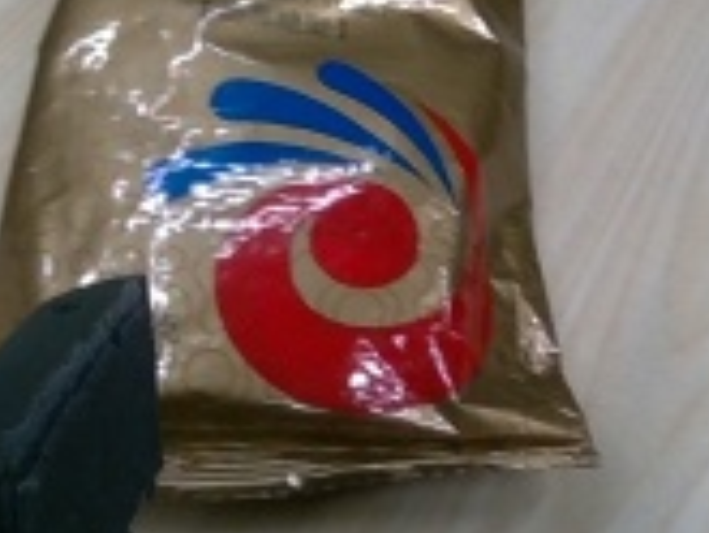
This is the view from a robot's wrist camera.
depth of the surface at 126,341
8.7 centimeters
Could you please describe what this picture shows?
A shiny gold foil packet with a red and blue swirl design lies on a pale, wood-grained surface, with a dark gripper finger at the lower left.
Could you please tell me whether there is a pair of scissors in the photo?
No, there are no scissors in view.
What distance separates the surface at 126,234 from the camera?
14.3 centimeters
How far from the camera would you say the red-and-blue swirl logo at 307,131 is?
15.1 centimeters
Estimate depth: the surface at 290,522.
14.3 centimeters
